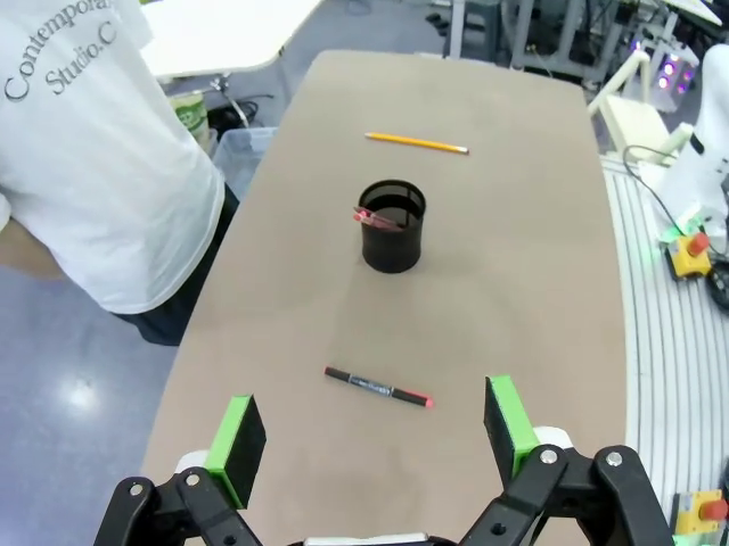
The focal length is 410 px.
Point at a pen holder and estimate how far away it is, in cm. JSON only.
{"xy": [391, 249], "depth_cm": 51.3}
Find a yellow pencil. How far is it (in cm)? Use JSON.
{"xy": [383, 137], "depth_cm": 68.7}
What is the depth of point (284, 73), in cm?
113.4
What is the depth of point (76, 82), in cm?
40.0
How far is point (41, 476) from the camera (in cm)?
126.2
